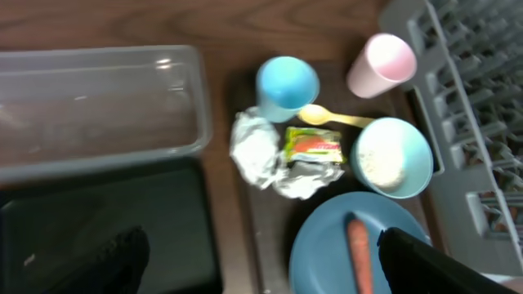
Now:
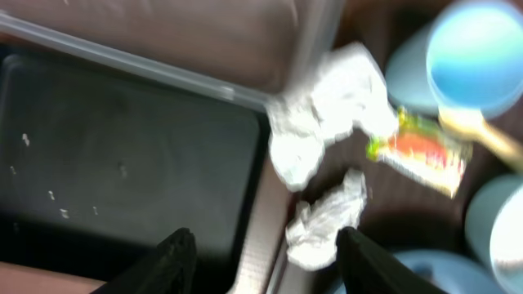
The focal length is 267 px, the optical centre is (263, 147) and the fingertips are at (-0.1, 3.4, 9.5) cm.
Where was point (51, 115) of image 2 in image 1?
[47, 231]
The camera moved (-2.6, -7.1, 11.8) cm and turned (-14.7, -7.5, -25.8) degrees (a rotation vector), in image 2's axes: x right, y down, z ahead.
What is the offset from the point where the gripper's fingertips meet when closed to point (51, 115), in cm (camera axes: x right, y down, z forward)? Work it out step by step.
In image 1: (47, 231)
Lens distortion: small
With the camera's turn undone = (47, 231) rotated by (14.7, 7.5, 25.8) degrees = (100, 74)
Parallax in x = 100 - 51 = 49 px
Pixels from centre = 100 - 263 = -163 px
Depth = (focal length * move right - pixels from centre * move ahead) / parallax = (267 * (-2.6) - (-163) * 11.8) / 49 = (-694.2 - (-1923.4)) / 49 = 1229.2 / 49 = 25.1 cm
Right of the camera: about -20.3 cm
Down from the camera: about -3.1 cm
Offset = (right, down, depth) - fingertips = (-20.3, -3.1, 25.1) - (-0.1, 3.4, 9.5) = (-20.2, -6.5, 15.6) cm
Is that point where the fingertips would close? no
